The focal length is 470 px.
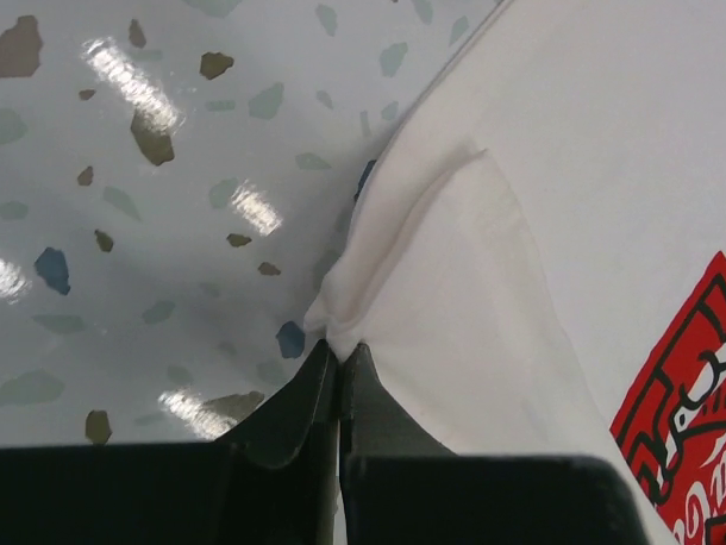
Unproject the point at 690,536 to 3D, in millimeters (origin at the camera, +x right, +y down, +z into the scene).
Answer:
(239, 192, 331)

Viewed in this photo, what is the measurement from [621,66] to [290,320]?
0.721 ft

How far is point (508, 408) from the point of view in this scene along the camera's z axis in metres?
0.237

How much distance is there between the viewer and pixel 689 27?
0.263 meters

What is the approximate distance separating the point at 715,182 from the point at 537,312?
16.8 cm

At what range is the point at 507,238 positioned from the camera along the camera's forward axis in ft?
0.731

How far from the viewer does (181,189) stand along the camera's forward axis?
165 millimetres

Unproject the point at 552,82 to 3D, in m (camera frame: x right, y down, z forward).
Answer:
(0.094, -0.094, 0.226)

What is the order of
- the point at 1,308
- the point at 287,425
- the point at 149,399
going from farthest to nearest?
the point at 149,399
the point at 1,308
the point at 287,425

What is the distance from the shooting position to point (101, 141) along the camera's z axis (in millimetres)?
153

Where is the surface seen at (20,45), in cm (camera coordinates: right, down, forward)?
(-10.4, -6.9, 14.1)

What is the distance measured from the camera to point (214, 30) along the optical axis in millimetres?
162

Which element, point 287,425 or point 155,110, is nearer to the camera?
point 287,425

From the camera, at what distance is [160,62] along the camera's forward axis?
15.7cm

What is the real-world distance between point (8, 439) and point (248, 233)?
0.343 feet

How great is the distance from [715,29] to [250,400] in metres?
0.334

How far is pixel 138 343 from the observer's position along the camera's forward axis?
16.6cm

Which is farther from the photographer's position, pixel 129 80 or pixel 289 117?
pixel 289 117

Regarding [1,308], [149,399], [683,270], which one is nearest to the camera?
[1,308]

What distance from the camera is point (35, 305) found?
15.1 centimetres

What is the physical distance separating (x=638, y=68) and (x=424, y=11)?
137mm

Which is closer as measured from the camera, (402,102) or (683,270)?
(402,102)

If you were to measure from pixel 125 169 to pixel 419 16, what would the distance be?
0.132m
